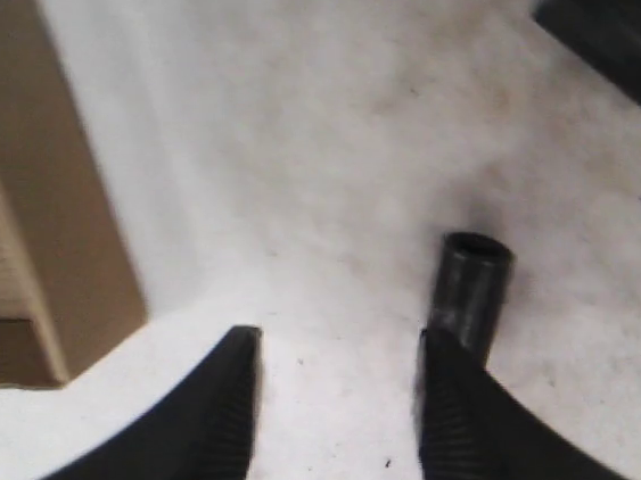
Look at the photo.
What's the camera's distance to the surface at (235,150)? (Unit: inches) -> Somewhere near 6.9 inches.
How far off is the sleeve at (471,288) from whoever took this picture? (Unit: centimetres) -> 14.6 centimetres.
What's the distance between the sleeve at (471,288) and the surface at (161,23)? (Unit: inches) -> That's roughly 4.7 inches.
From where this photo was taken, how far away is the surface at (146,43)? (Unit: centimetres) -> That's 17.3 centimetres.
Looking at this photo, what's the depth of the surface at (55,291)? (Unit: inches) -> Close to 6.6 inches.
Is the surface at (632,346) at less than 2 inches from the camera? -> no
